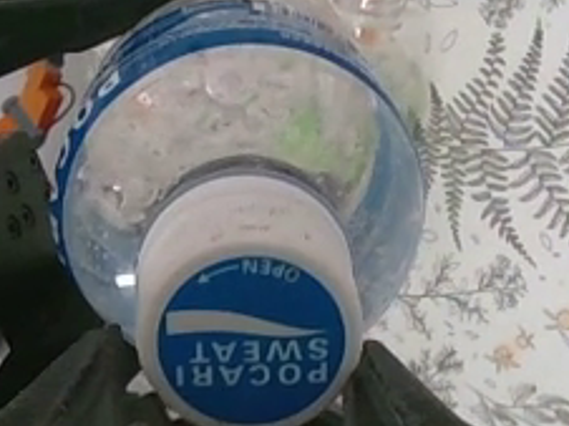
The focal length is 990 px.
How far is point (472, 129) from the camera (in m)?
0.44
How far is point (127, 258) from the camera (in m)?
0.16
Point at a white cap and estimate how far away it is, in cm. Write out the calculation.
Location: (247, 328)
Edges: (139, 305), (358, 305)
Apparent size = 358 − 139 = 219 px
Physical size ≈ 2.7 cm
Depth = focal length × physical size / apparent size = 990 × 2.7 / 219 = 12.2 cm
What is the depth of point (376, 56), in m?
0.48
